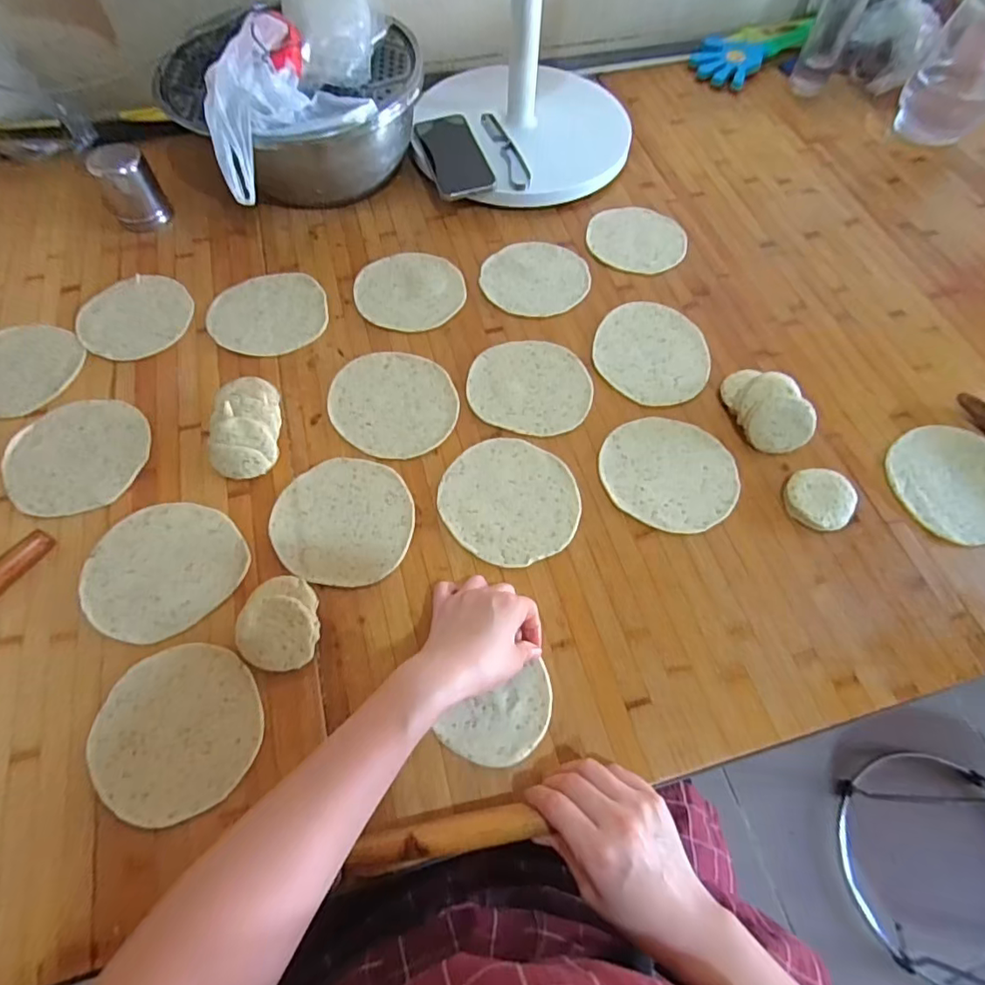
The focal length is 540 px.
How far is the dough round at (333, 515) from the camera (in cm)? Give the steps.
Edge pixels: (268, 522), (414, 522)
Actual size ≈ 14.1 cm
Size in pixels = 414 - 268 = 146 px
Depth = focal length × actual size / size in pixels = 540 × 14.1 / 146 = 52.2 cm
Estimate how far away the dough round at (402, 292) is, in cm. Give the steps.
Edge pixels: (353, 292), (466, 292)
Actual size ≈ 13.9 cm
Size in pixels = 466 - 353 = 113 px
Depth = focal length × actual size / size in pixels = 540 × 13.9 / 113 = 66.4 cm
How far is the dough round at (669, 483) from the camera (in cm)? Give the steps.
Edge pixels: (598, 475), (740, 476)
Actual size ≈ 14.2 cm
Size in pixels = √((740 - 598)² + (476 - 475)²) = 142 px
Depth = focal length × actual size / size in pixels = 540 × 14.2 / 142 = 54.0 cm
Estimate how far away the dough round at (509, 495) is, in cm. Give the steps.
Edge pixels: (436, 503), (581, 503)
Actual size ≈ 14.2 cm
Size in pixels = 581 - 436 = 145 px
Depth = focal length × actual size / size in pixels = 540 × 14.2 / 145 = 52.9 cm
